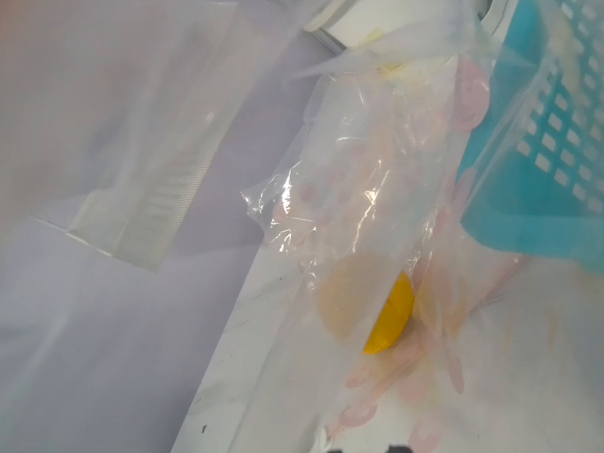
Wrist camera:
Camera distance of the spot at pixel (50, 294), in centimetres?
about 58.0 cm
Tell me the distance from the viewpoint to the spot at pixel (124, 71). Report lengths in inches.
about 24.0 in
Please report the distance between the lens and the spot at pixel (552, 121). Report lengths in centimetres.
about 18.1 cm
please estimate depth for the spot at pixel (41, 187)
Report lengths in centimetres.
about 57.2 cm
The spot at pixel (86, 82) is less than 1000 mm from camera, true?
yes
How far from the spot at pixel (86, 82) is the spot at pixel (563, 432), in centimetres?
about 64.8 cm
